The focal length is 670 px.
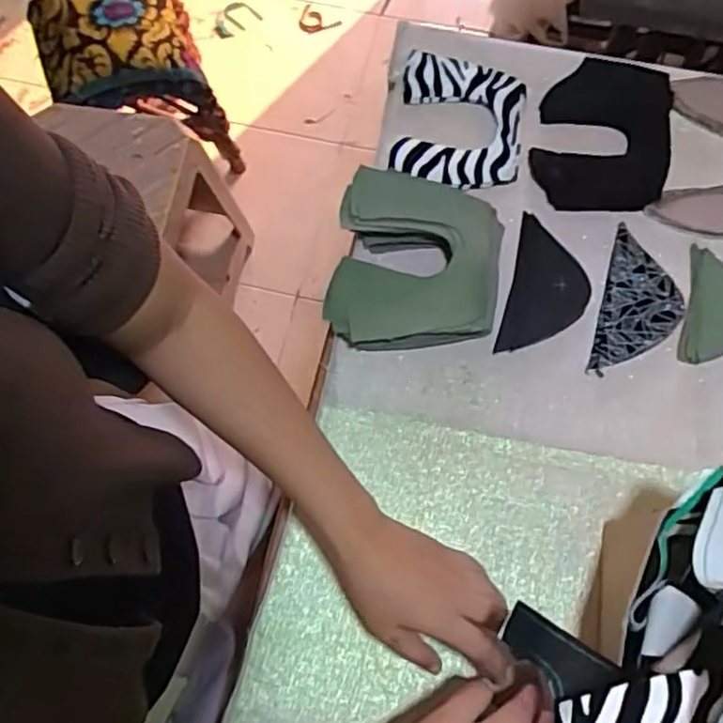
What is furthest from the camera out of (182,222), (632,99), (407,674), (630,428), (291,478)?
(182,222)

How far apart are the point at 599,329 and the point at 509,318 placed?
0.082 metres

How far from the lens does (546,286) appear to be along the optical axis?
2.023ft

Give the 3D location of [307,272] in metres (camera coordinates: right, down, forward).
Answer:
(-0.115, -0.190, 1.428)

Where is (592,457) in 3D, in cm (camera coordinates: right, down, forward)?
(19.7, 8.2, 56.8)

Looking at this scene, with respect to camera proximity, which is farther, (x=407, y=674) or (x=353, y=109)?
(x=353, y=109)

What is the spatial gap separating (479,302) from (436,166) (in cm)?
16.6

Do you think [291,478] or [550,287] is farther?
[550,287]

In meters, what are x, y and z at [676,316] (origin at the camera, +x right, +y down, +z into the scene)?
(0.286, -0.041, 0.607)

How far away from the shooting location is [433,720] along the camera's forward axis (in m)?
0.430

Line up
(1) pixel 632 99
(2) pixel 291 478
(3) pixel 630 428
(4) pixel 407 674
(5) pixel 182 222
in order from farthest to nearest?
1. (5) pixel 182 222
2. (1) pixel 632 99
3. (3) pixel 630 428
4. (4) pixel 407 674
5. (2) pixel 291 478

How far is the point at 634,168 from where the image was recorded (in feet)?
2.141

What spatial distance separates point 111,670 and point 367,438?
29.5 cm

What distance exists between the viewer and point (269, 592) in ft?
1.735

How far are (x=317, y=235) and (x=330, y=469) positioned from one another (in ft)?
3.539

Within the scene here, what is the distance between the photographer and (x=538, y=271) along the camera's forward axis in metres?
0.626

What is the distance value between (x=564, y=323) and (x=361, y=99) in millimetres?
1153

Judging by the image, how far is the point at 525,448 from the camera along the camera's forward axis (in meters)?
0.573

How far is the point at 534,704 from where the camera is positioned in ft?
1.448

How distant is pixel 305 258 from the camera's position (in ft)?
4.729

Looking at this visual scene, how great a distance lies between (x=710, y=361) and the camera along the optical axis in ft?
1.933

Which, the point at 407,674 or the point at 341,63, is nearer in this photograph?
the point at 407,674

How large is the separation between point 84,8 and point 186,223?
779mm
